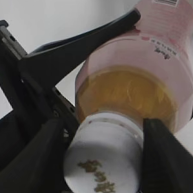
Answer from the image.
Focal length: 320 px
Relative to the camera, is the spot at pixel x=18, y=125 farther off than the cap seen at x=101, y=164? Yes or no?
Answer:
yes
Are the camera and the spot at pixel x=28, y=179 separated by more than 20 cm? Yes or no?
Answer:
no
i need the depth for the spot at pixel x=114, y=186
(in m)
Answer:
~0.114 m
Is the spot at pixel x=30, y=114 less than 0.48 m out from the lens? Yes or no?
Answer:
yes
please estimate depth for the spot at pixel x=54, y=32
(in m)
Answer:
~0.379 m
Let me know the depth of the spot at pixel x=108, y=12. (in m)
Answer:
~0.337 m
